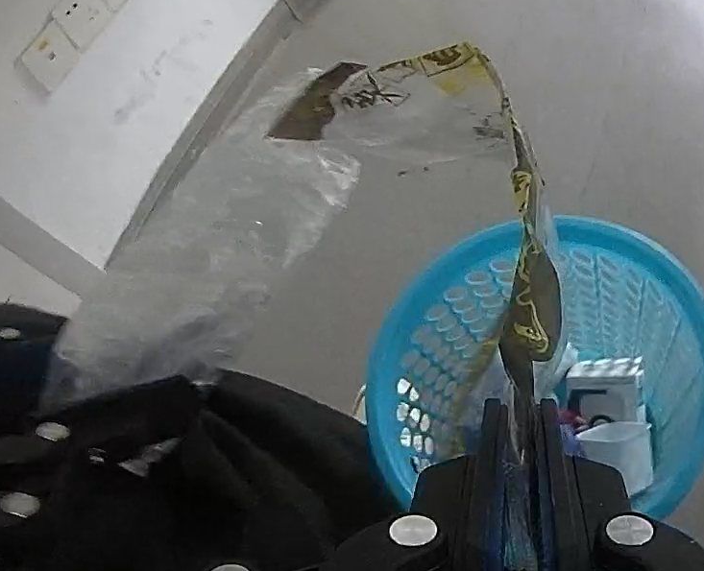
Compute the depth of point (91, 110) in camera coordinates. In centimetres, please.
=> That's 85.4 centimetres.
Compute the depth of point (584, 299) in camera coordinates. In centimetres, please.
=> That's 49.9 centimetres.
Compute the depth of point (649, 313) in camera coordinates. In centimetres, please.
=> That's 43.6 centimetres.
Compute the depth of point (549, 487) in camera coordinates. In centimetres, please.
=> That's 8.6 centimetres.
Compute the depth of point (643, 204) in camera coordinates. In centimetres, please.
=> That's 65.7 centimetres.
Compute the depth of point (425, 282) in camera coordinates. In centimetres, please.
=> That's 46.6 centimetres.
